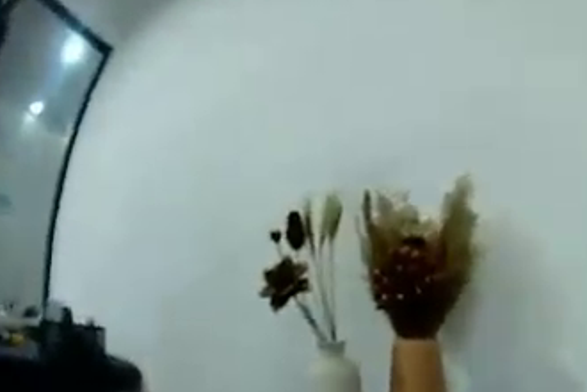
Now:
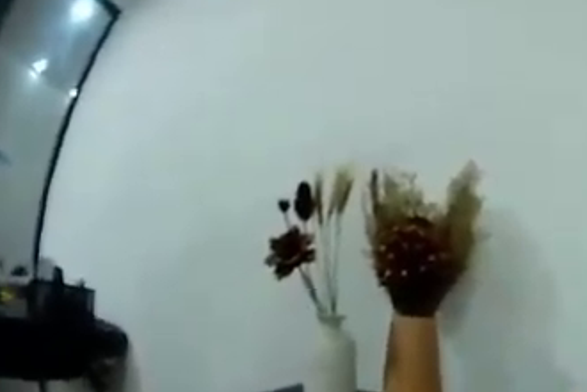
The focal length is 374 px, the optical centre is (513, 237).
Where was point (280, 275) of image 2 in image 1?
[275, 306]
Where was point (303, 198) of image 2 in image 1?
[294, 227]
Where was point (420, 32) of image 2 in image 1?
[404, 48]
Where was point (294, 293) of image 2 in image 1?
[293, 323]
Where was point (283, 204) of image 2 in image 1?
[275, 234]
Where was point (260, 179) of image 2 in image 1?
[255, 208]
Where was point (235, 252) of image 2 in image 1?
[235, 283]
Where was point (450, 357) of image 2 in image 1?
[456, 377]
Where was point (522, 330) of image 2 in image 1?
[528, 344]
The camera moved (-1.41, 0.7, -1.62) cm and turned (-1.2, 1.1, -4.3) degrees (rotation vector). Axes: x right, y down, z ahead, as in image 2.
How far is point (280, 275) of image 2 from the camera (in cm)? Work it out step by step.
In image 1: (275, 306)
Lens distortion: too large to triangulate
Depth ~ 37.2 cm
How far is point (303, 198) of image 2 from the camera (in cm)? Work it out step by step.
In image 1: (294, 227)
Lens distortion: too large to triangulate
Depth ~ 42.5 cm
